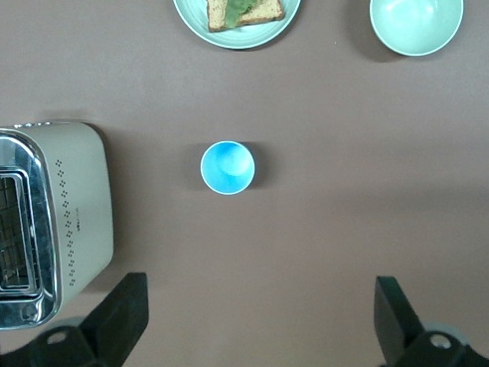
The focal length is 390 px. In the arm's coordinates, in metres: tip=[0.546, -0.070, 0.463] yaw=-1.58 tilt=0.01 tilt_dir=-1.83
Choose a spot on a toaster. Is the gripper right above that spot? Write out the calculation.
Toaster: at (37, 176)
Spot straight below the gripper: (277, 163)
Gap right in the image ≈ -0.279 m
Gap up in the image ≈ 0.012 m (measured parallel to the ground, though from here the point appears below the landing spot)
Image right, in the arm's axes = (cos(yaw), sin(yaw)) = (cos(-1.58), sin(-1.58)) = (-0.009, -1.000)
Image up, in the arm's axes = (-sin(yaw), cos(yaw)) = (1.000, -0.009)
Move = gap right × image right + gap up × image up = -0.279 × (-0.009, -1.000) + 0.012 × (1.000, -0.009) = (0.015, 0.279) m
New position = tip + move = (0.546, -0.070) + (0.015, 0.279) = (0.561, 0.209) m
Distance to move = √(0.015² + 0.279²) = 0.279 m
Lined up (within 0.02 m)? 0.279 ≥ 0.02, so no
